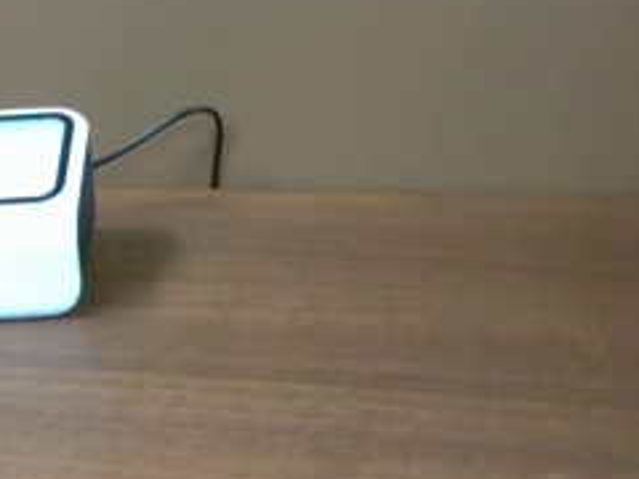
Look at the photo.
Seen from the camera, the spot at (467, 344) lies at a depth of 0.460 m.
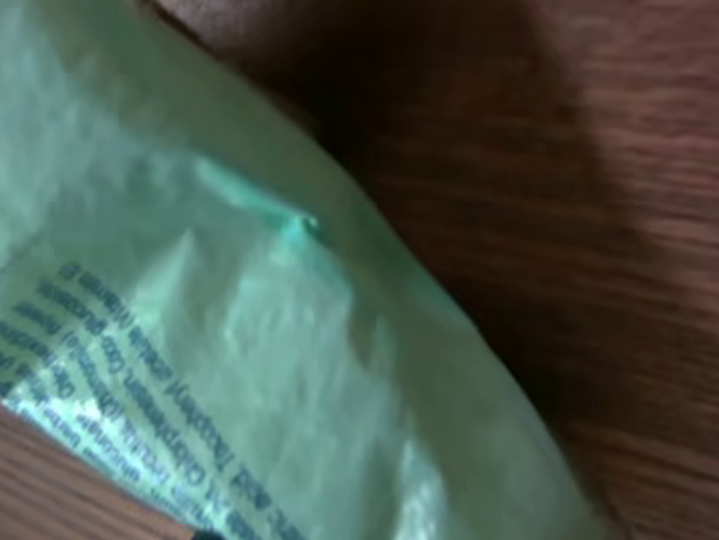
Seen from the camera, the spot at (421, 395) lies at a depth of 0.063 m.
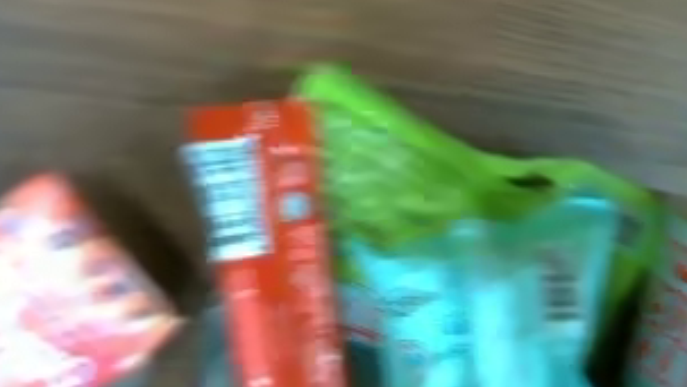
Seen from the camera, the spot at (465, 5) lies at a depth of 0.241 m.
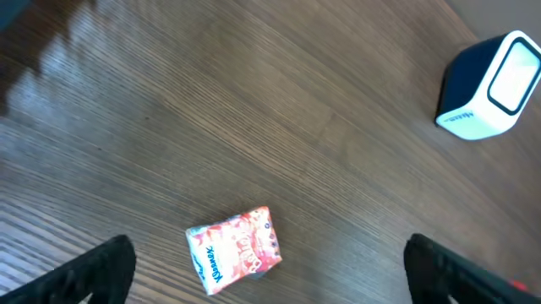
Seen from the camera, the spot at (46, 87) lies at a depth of 0.215 m.
